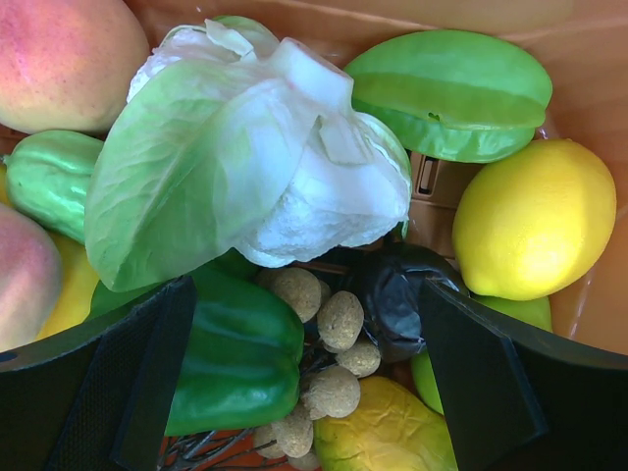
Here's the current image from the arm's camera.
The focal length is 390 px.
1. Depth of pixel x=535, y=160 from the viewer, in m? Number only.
0.177
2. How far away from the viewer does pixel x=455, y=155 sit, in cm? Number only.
18.5
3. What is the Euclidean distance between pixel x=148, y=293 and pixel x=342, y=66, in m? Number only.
0.150
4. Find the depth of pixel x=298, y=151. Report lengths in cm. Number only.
12.2
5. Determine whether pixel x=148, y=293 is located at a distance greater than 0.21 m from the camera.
No
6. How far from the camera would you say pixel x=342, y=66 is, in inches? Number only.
7.9
